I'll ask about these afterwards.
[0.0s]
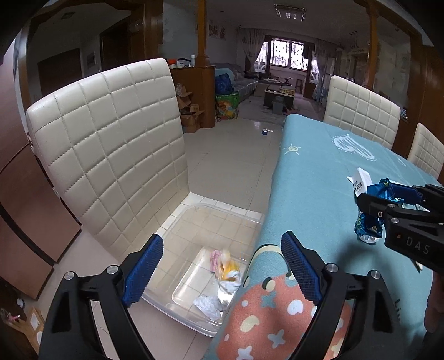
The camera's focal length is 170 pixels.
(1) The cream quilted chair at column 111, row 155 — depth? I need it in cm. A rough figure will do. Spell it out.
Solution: thirty-one centimetres
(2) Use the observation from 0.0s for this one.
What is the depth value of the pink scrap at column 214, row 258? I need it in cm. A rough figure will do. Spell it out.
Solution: forty-five centimetres
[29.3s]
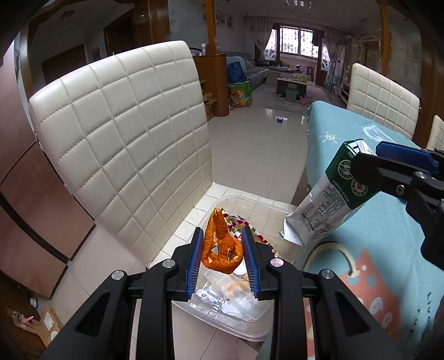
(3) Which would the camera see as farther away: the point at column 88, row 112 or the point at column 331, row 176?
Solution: the point at column 88, row 112
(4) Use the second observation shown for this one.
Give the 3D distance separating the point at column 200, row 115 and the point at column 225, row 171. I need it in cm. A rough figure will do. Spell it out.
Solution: ninety-seven centimetres
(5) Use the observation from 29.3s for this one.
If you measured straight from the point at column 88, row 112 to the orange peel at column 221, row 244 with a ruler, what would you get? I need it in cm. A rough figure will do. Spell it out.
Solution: twenty-eight centimetres
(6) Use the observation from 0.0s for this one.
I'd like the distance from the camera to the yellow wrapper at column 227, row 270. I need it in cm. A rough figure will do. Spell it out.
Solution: forty-two centimetres
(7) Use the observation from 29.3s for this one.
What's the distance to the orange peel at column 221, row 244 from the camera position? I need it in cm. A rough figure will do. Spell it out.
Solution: eleven centimetres
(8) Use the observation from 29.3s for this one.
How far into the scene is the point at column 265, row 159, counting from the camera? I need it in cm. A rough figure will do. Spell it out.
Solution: one hundred forty-seven centimetres
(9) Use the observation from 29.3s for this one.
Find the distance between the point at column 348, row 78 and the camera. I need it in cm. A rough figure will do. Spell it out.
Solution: two hundred eighty-eight centimetres
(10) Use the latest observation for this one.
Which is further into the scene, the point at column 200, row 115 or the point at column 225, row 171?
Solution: the point at column 225, row 171
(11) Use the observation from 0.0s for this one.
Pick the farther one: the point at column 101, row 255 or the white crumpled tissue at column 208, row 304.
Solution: the point at column 101, row 255
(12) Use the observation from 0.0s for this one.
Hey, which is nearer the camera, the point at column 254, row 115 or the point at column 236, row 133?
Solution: the point at column 236, row 133
